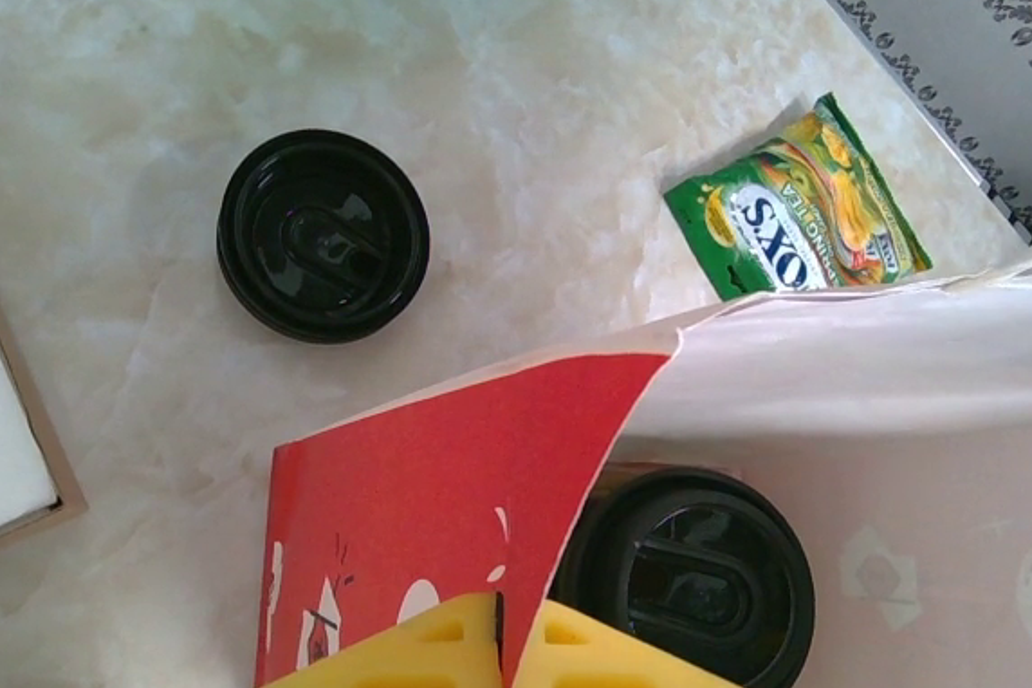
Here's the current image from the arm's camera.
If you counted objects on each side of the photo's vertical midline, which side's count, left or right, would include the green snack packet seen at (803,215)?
right

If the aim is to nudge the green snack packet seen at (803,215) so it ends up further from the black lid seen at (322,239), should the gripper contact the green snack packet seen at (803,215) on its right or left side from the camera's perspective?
left

